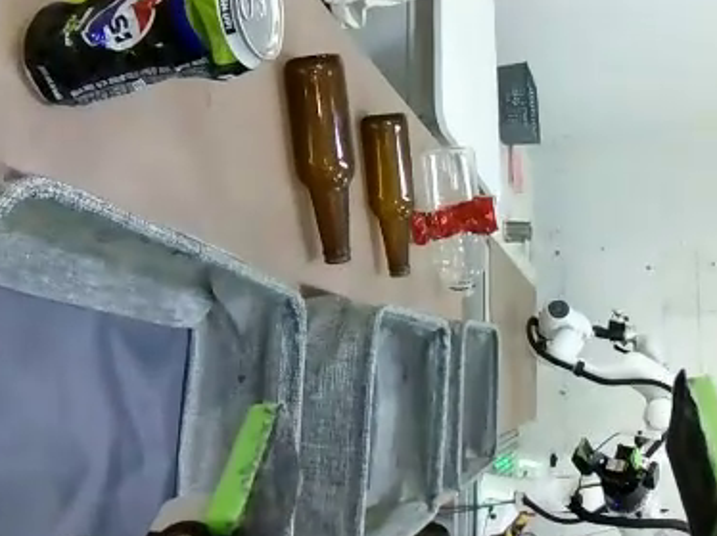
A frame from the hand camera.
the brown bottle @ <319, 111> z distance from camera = 23.9 in
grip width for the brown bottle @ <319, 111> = 2.1 in
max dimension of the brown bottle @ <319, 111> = 7.5 in
